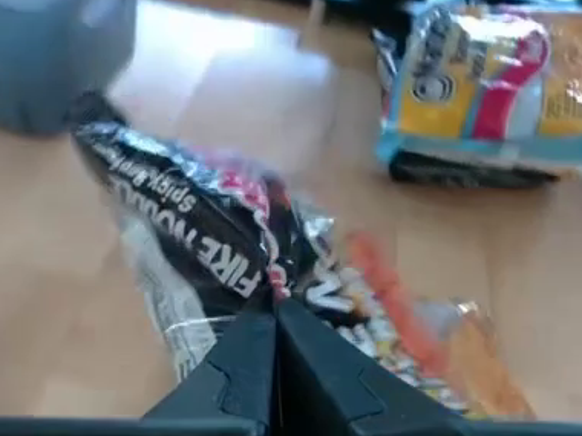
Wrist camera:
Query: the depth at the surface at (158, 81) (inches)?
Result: Looks like 13.2 inches.
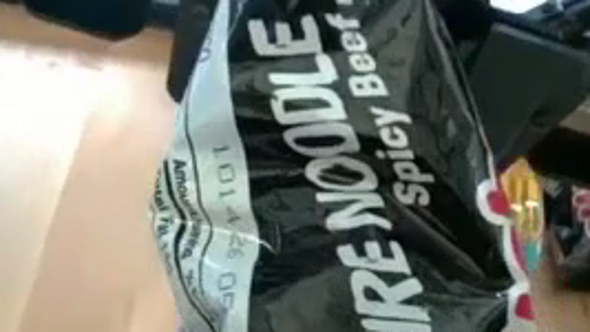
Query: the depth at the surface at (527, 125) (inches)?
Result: Looks like 6.7 inches.
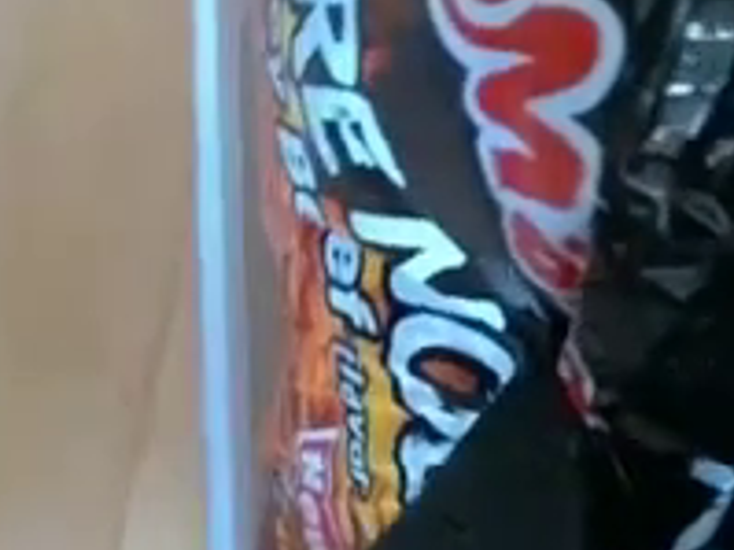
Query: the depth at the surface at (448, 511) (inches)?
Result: Looks like 2.9 inches.
